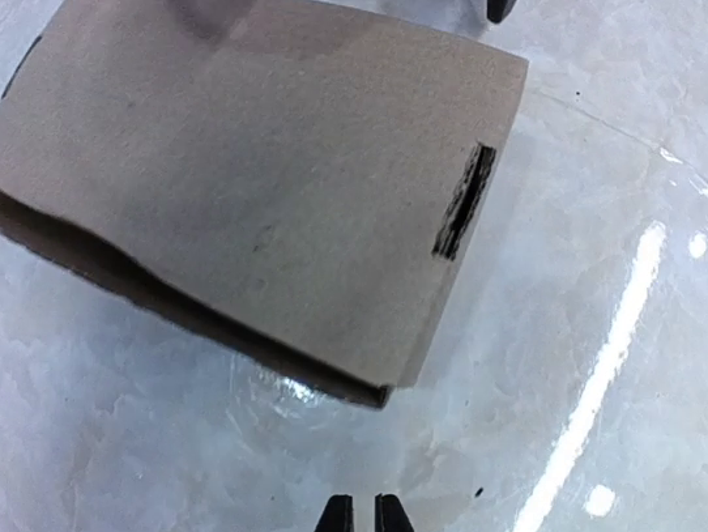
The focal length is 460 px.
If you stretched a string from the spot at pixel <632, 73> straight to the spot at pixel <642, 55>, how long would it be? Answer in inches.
0.5 inches
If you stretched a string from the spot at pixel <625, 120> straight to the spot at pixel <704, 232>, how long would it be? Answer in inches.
2.1 inches
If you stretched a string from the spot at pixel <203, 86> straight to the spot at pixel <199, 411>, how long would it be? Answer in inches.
4.3 inches
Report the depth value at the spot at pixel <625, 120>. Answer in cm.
15.5 centimeters
